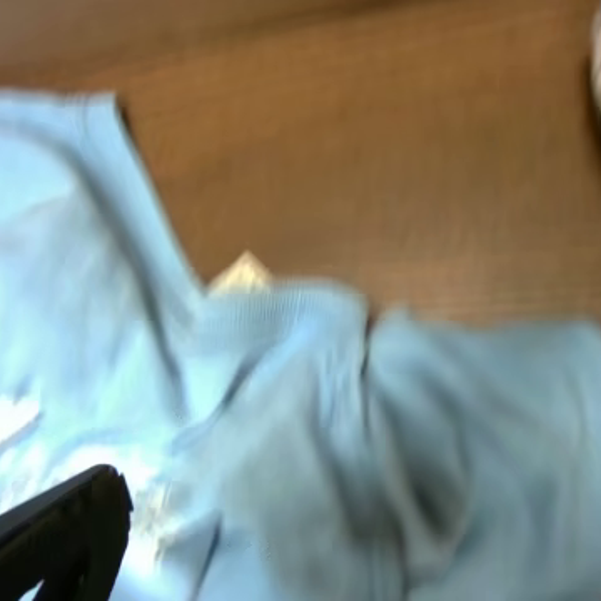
Q: Tell me whether the jaws would still fall short of the blue fabric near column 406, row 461 once pushed 160 mm along their axis.
A: No.
Q: How much do the fingers need to go left or right to get in line with the blue fabric (millimetres)?
A: right 9
